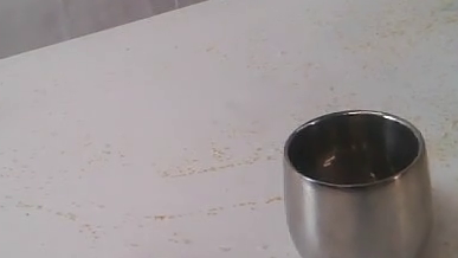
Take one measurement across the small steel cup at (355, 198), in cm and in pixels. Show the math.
Physical size ≈ 7.0 cm
Endpoints: (285, 198), (431, 198)
Apparent size = 431 − 285 = 146 px
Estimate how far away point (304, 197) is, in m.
0.288
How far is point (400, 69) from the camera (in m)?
0.482
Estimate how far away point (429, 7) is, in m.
0.563
